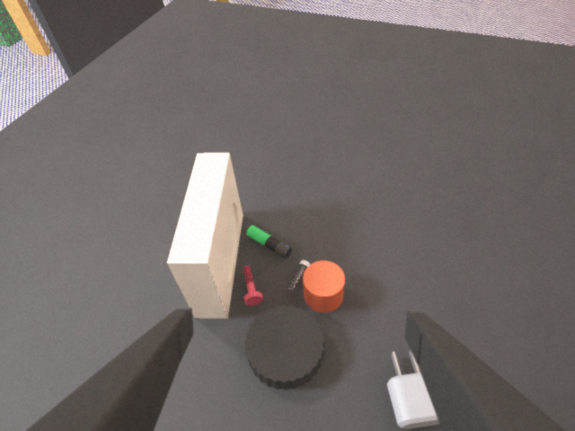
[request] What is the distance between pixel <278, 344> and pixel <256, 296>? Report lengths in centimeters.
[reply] 4.5
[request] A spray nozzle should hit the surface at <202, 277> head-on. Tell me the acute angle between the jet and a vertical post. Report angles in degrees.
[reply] 90
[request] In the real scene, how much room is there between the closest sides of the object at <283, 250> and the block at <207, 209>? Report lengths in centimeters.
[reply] 0.7
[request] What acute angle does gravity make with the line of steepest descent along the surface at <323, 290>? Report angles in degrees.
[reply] 90
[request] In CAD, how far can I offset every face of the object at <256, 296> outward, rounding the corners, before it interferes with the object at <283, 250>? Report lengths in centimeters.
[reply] 2.6
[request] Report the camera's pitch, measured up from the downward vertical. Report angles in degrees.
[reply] 40
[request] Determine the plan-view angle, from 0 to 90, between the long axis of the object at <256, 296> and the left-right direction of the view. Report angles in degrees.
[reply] 76
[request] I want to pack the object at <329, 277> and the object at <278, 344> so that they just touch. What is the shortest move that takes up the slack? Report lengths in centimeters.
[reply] 1.1
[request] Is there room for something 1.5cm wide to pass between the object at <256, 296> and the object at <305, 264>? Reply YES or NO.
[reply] YES
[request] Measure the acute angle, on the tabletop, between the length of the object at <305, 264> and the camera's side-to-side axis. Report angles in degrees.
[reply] 61
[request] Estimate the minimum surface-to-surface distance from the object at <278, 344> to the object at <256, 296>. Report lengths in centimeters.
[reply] 1.5
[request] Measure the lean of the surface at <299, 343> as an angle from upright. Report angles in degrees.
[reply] 90
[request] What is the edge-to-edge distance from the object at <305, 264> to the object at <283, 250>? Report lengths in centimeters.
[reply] 1.3
